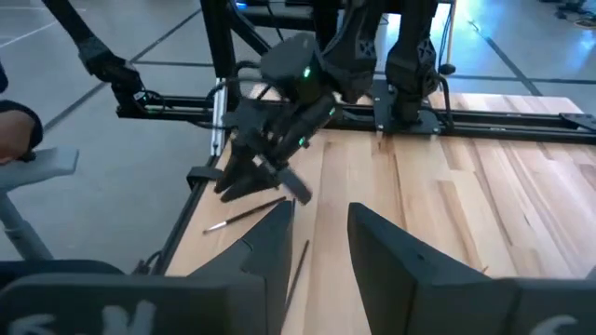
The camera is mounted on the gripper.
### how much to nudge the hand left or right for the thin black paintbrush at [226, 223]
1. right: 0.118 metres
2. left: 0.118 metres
2

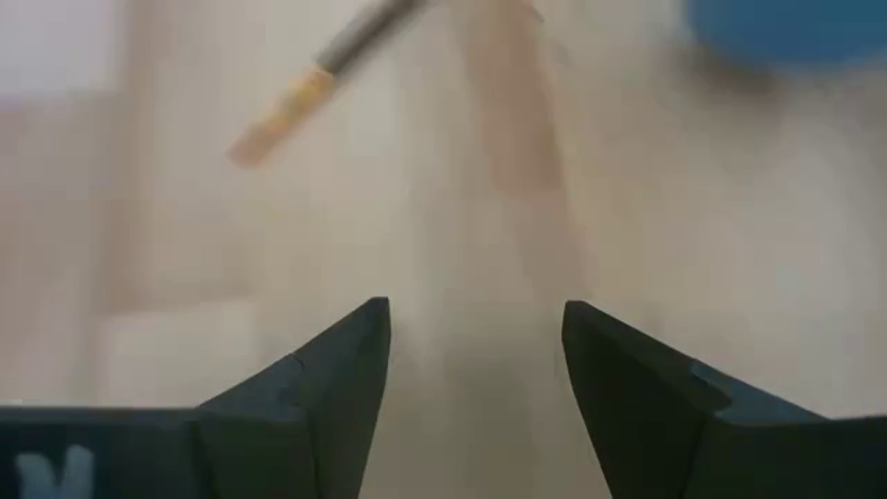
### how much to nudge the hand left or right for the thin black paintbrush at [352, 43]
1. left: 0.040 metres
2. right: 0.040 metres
1

